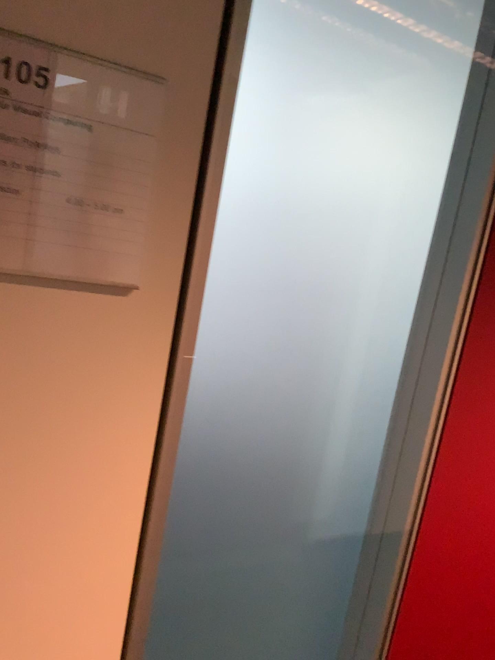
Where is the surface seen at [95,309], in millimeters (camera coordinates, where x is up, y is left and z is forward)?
(14, 160, 580)

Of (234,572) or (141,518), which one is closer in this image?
(141,518)

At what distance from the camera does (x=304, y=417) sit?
88cm

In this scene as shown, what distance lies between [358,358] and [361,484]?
236mm

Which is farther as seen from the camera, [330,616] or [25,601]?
[330,616]

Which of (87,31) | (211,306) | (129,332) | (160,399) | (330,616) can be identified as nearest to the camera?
(87,31)

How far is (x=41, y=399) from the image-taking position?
1.88 feet

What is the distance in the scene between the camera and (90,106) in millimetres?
533

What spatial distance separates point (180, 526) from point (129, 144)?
546 millimetres

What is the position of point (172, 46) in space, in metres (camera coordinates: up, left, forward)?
(0.28, 0.08, 0.56)

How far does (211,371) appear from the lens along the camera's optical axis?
0.79m

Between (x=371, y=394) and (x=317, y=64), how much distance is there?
53 cm

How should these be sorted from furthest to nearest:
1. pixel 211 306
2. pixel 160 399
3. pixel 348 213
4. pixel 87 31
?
pixel 348 213, pixel 211 306, pixel 160 399, pixel 87 31

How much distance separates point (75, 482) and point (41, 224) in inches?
11.2

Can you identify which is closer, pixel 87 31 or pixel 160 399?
pixel 87 31

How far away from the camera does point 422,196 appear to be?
903mm

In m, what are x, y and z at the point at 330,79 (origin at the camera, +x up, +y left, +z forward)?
(0.34, -0.12, 0.77)

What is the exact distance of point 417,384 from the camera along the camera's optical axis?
35.3 inches

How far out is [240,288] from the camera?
2.54ft

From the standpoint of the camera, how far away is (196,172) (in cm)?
60

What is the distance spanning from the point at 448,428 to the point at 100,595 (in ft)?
1.92

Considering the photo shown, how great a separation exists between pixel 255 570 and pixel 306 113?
71 cm

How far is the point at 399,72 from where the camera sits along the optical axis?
2.72ft
